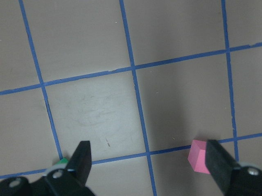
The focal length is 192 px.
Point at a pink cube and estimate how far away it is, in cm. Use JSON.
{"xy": [199, 157], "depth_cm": 45.5}
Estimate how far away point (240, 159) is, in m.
0.524
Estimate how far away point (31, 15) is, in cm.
45.6
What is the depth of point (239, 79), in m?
0.483
